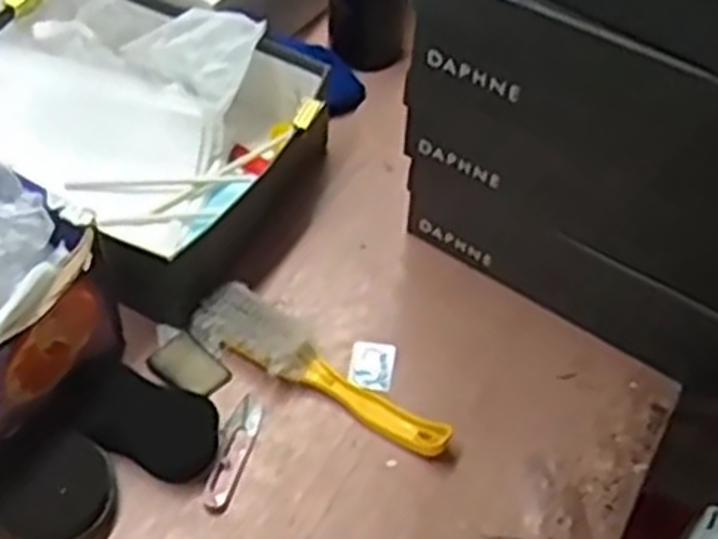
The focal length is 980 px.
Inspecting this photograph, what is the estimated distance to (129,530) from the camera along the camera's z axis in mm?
711

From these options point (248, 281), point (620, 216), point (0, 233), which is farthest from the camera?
point (248, 281)

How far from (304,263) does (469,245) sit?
0.467 feet

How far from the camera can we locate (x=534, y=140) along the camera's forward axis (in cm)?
70.9

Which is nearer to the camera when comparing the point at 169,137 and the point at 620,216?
the point at 620,216

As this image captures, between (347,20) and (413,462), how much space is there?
0.45 metres

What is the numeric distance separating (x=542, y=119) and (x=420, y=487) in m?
0.28

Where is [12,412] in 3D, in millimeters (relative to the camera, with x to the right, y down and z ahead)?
(-254, 104, 696)

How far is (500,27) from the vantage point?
2.161 feet

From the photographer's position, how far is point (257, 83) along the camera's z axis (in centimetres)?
91.5

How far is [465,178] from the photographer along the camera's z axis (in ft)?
2.57

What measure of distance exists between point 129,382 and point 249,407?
0.10 m

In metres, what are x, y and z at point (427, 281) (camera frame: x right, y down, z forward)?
(0.058, 0.011, 0.839)

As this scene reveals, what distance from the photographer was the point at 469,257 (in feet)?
2.82

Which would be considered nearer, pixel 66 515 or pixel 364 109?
pixel 66 515

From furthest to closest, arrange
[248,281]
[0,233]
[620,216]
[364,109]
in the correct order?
[364,109] → [248,281] → [620,216] → [0,233]

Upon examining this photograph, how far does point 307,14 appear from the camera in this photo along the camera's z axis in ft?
3.31

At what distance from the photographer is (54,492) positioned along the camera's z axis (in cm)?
69.0

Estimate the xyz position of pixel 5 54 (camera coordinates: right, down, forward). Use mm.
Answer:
(-318, -192, 878)

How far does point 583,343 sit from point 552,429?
8.2 cm

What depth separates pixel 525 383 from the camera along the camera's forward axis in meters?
0.79

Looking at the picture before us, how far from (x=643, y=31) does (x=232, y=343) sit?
38.0 cm

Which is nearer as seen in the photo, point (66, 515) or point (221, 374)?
point (66, 515)
